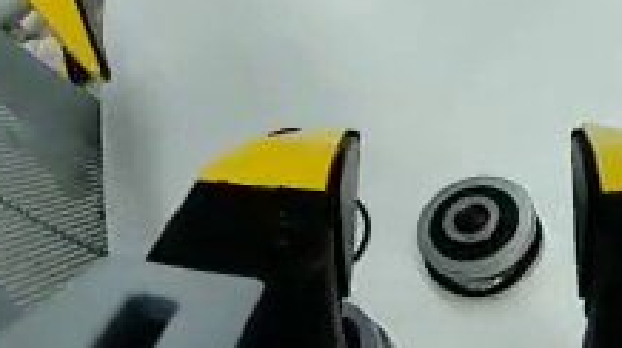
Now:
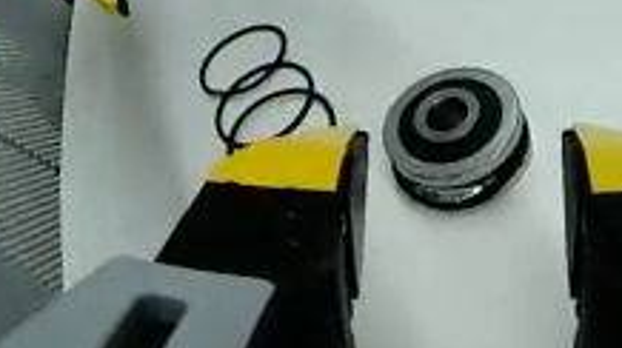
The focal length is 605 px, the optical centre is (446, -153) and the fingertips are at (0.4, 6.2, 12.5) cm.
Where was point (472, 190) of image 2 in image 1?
[495, 281]
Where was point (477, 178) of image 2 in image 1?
[499, 271]
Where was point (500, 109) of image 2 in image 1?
[517, 212]
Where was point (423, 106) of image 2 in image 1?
[451, 211]
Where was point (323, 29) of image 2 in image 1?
[330, 100]
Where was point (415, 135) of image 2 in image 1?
[444, 236]
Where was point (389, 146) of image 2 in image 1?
[420, 242]
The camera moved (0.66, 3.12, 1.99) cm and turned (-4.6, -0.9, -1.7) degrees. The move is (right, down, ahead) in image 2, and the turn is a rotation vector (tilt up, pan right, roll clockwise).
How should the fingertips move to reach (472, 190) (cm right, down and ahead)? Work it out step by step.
Same point in image 1: (495, 281)
Lens distortion: too large to triangulate
Depth: about 15.1 cm
Right of the camera: about 0.7 cm
Down from the camera: about 9.7 cm
From the fingertips = (right, down, depth) - fingertips = (0.7, 9.7, 15.1) - (0.4, 6.2, 12.5) = (0.3, 3.5, 2.6) cm
Between the fingers? no
